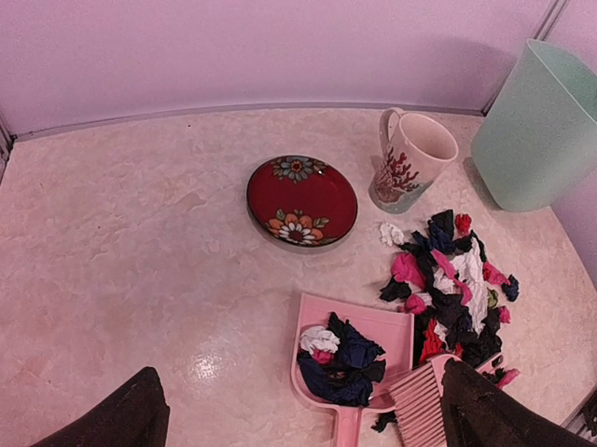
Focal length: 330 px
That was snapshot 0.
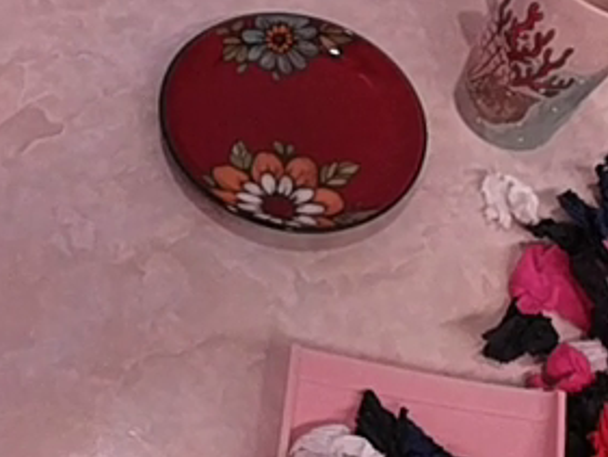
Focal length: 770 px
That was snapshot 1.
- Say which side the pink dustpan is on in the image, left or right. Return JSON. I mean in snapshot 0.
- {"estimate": "right"}
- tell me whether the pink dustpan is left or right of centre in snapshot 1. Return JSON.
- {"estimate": "right"}
